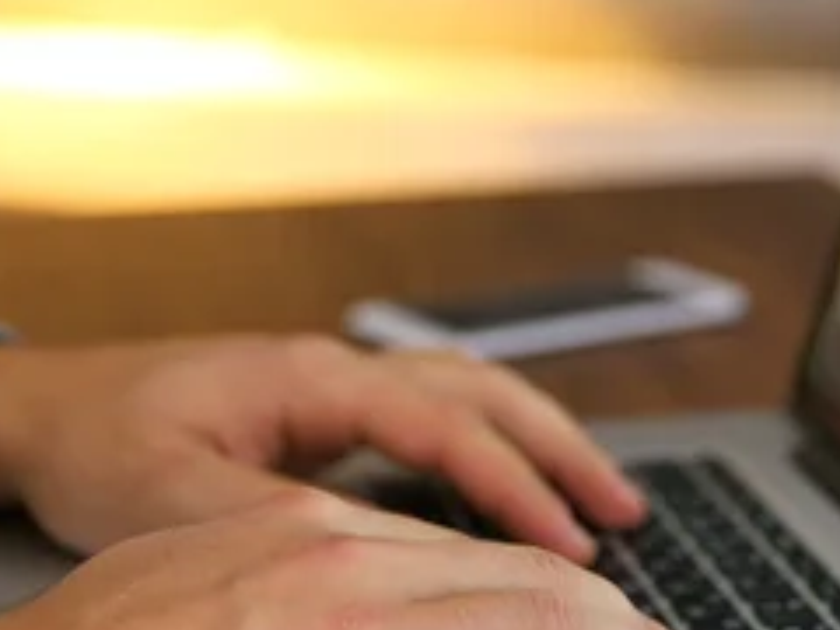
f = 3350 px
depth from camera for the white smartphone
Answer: roughly 109.2 cm
